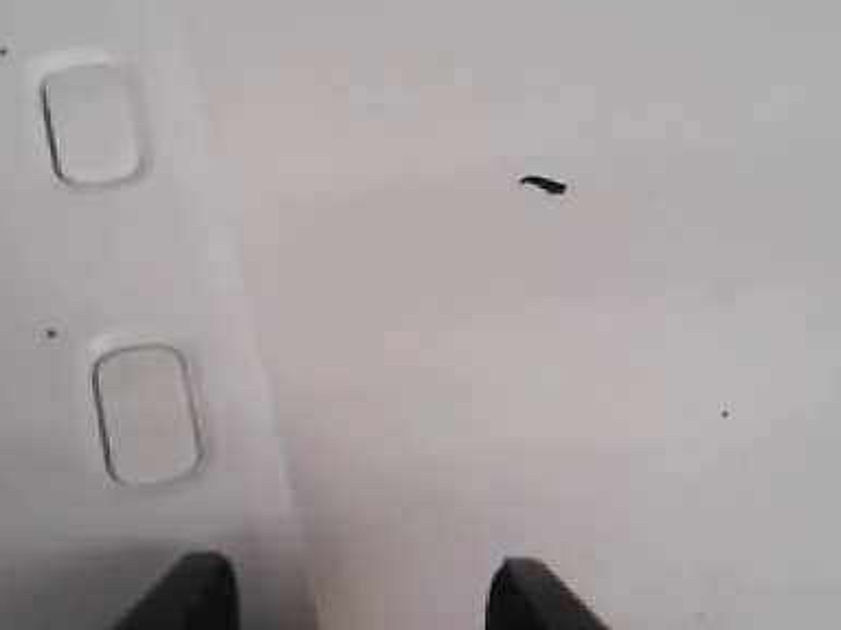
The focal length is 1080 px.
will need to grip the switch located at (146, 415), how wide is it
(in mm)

12

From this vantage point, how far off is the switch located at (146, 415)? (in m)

0.135

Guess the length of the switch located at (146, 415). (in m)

0.018

